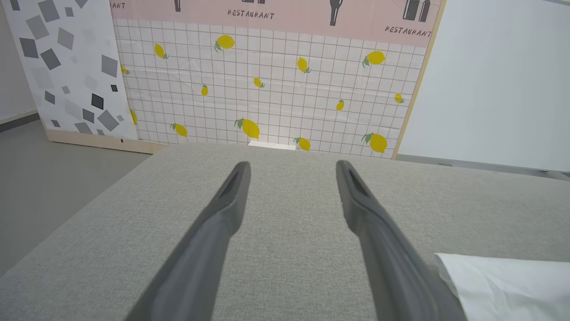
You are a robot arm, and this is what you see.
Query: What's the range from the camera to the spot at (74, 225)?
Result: 27.6 centimetres
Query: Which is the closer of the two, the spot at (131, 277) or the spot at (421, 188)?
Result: the spot at (131, 277)
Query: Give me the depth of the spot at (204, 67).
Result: 89.5 centimetres
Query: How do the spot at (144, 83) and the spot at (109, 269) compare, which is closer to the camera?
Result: the spot at (109, 269)
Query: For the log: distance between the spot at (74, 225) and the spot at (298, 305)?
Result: 30.6 centimetres
